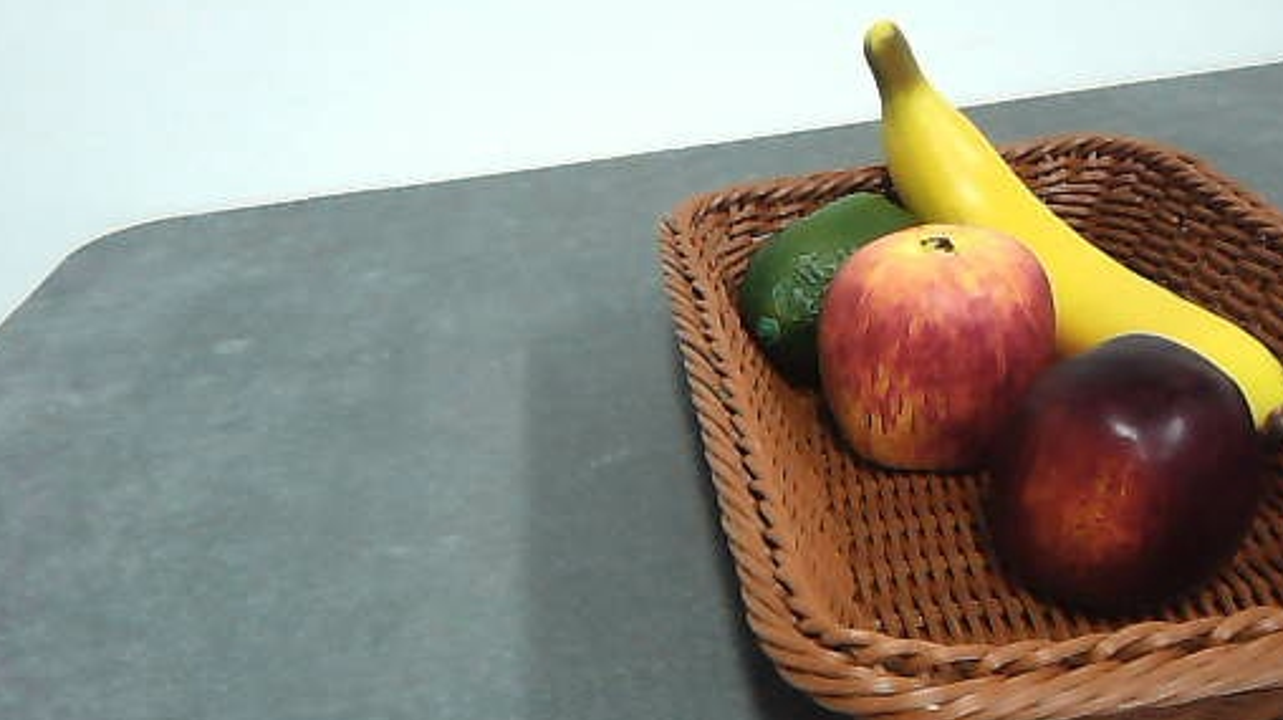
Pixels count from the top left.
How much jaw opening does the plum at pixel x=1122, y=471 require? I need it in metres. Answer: 0.059 m
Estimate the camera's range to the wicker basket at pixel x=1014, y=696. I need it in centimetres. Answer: 20.5 cm
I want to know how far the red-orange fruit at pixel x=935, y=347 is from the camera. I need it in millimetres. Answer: 320 mm
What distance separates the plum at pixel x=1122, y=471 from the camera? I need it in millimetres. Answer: 264 mm
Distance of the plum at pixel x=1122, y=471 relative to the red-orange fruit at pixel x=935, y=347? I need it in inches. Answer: 2.9 in
